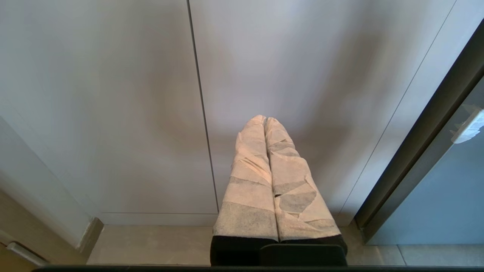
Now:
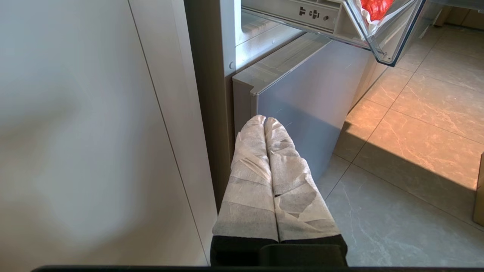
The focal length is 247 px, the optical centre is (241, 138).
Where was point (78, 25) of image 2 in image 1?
out of view
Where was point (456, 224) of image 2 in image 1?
out of view
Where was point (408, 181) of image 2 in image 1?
out of view
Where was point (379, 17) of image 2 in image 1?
out of view
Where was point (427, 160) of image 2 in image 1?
out of view
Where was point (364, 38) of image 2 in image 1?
out of view
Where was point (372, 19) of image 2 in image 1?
out of view
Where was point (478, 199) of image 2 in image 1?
out of view
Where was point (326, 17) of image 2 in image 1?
out of view
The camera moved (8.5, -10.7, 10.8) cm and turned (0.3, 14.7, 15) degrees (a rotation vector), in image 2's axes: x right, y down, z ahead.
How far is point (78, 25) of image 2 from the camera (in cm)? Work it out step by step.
Match in image 1: out of view, so can't triangulate
Depth by eye ~ 19.0 cm
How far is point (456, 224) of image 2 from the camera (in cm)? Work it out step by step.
Match in image 1: out of view, so can't triangulate
Depth by eye ~ 99.9 cm
